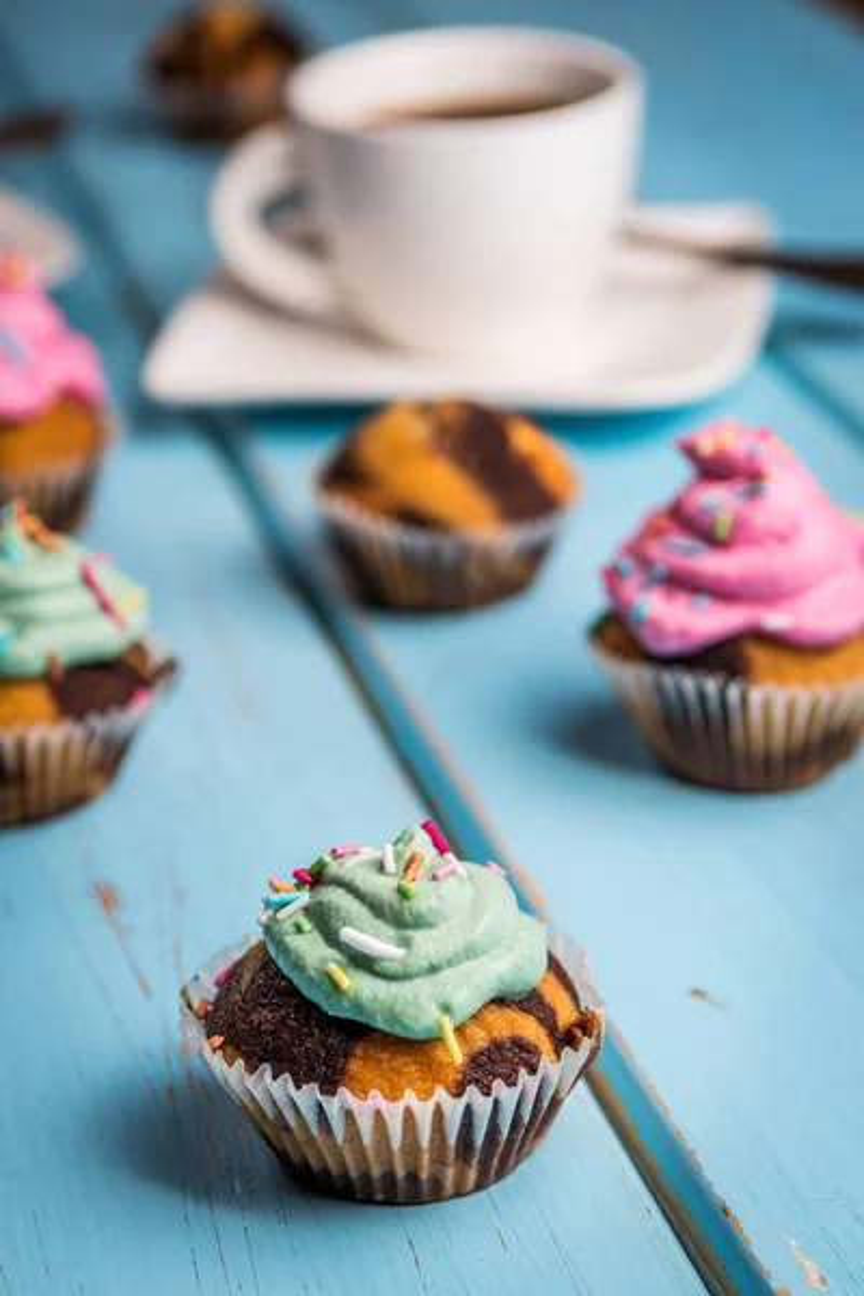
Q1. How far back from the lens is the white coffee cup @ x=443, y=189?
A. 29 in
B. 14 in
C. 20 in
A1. A. 29 in

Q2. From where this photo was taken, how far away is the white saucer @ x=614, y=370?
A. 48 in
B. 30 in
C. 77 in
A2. B. 30 in

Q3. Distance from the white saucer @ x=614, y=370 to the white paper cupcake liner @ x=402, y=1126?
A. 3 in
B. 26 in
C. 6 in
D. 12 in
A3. D. 12 in

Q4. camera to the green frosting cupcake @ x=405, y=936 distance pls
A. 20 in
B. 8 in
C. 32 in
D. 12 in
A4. A. 20 in

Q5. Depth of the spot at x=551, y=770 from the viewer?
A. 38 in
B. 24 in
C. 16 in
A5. B. 24 in

